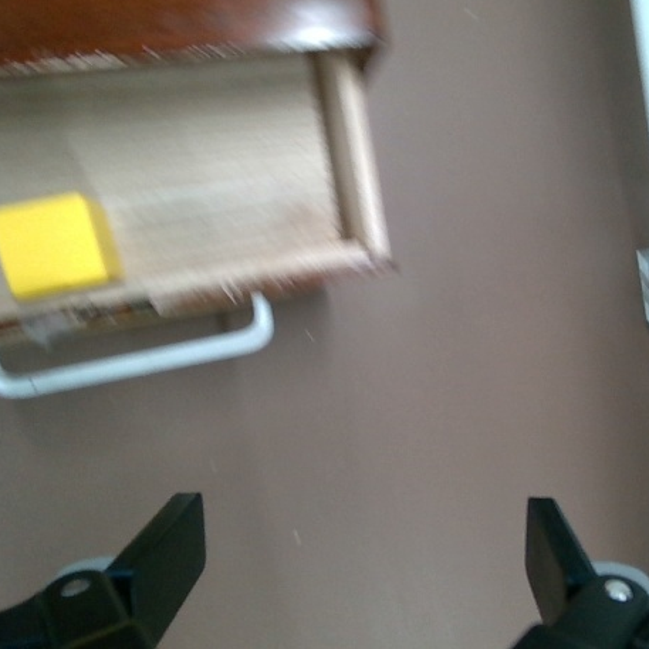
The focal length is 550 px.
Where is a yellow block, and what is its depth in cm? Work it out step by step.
Pixel: (51, 240)
Endpoints: (43, 197), (64, 290)
Span in pixels = √((64 - 43)² + (290 - 197)²) = 95 px
Actual span ≈ 5.1 cm
Distance = focal length × actual span / span in pixels = 550 × 5.1 / 95 = 29.5 cm
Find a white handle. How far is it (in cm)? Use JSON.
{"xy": [240, 342], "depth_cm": 34.8}
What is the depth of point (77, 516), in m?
0.459
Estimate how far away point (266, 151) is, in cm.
37.8
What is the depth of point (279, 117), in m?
0.379
